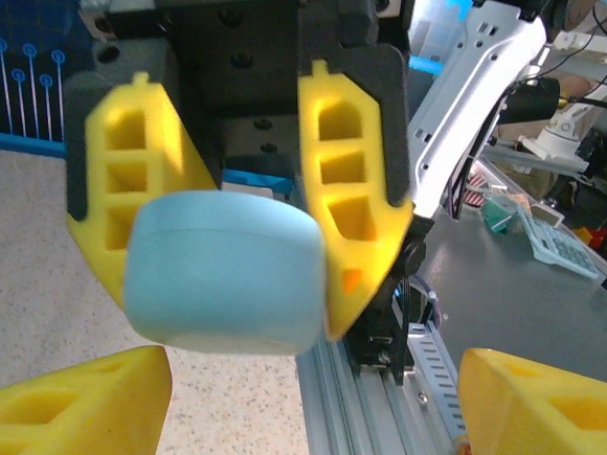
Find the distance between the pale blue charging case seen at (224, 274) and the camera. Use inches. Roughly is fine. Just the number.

3

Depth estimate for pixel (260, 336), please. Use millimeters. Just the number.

71

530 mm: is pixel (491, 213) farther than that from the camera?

yes

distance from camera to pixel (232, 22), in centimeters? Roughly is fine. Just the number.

11

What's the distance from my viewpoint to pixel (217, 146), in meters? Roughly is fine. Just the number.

0.15

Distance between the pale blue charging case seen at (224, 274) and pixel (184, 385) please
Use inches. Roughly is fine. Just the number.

13

